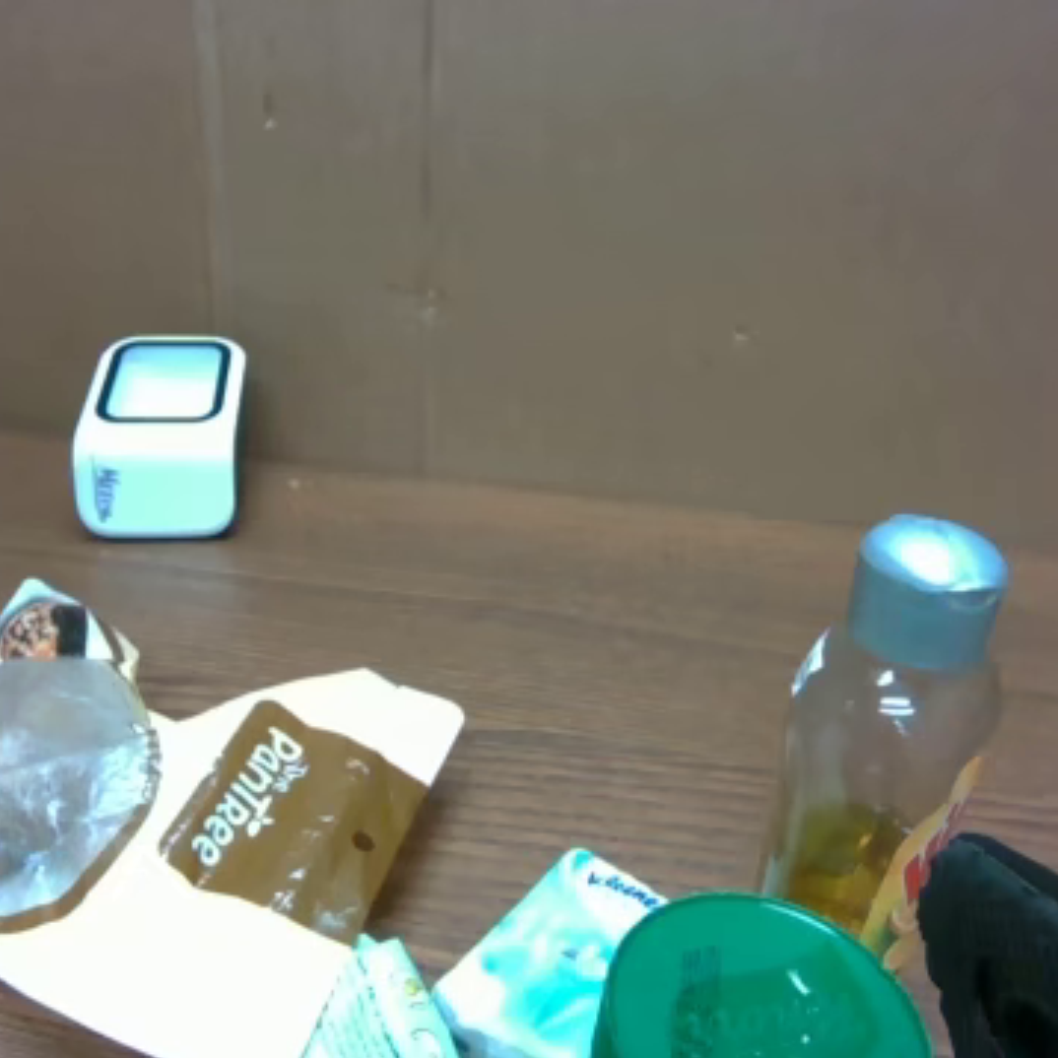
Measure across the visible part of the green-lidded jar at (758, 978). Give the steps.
Physical span ≈ 6.0 cm
Endpoints: (610, 978), (891, 978)
Apparent span = 891 − 610 = 281 px
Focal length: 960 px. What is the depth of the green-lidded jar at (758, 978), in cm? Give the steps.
Distance from the camera = focal length × physical span ÷ apparent span = 960 × 6.0 ÷ 281 = 20.5 cm
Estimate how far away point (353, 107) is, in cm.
56.9
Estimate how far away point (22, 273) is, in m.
0.66
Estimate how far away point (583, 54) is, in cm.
53.0
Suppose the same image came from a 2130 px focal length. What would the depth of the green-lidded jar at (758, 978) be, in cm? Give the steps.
Distance from the camera = focal length × physical span ÷ apparent span = 2130 × 6.0 ÷ 281 = 45.5 cm
